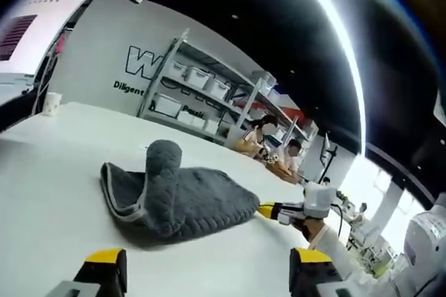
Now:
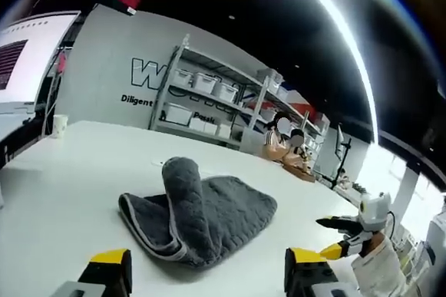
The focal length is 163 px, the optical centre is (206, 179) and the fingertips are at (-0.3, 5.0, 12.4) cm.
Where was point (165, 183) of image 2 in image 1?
[146, 162]
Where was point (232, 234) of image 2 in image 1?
[200, 217]
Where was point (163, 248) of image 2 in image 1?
[124, 209]
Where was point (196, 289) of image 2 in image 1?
[157, 259]
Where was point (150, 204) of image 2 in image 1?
[127, 176]
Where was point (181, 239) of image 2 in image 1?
[144, 206]
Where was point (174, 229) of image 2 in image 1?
[142, 198]
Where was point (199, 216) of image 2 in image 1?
[166, 190]
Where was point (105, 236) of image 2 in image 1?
[83, 203]
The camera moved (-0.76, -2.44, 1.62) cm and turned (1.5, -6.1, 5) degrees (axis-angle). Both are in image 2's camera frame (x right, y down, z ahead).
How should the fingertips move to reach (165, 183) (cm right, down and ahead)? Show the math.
In image 1: (146, 162)
Lens distortion: too large to triangulate
Depth by eye: about 26.5 cm
Right of the camera: about -6.9 cm
Down from the camera: about 0.7 cm
Offset = (right, down, depth) - fingertips = (-6.9, 0.7, 26.5) - (-0.3, 5.0, 12.4) = (-6.6, -4.3, 14.1) cm
Is that point where the fingertips would close? no
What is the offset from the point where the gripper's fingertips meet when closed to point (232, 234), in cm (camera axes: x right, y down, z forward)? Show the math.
In image 1: (200, 217)
Lens distortion: too large to triangulate
Depth by eye: about 24.4 cm
Right of the camera: about 4.1 cm
Down from the camera: about 8.6 cm
Offset = (right, down, depth) - fingertips = (4.1, 8.6, 24.4) - (-0.3, 5.0, 12.4) = (4.4, 3.6, 12.0) cm
Is that point where the fingertips would close? no
